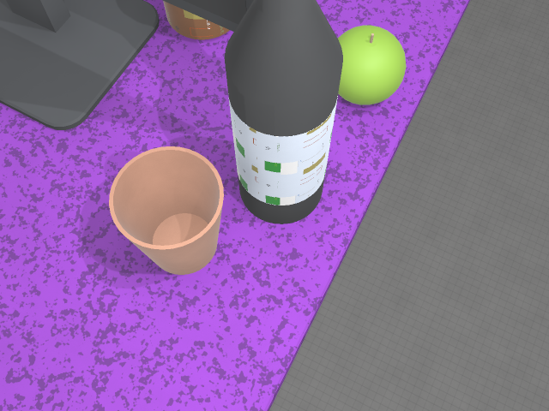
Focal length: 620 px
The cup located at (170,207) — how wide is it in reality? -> 9.2 cm
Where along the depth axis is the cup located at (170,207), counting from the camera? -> 54.1 cm
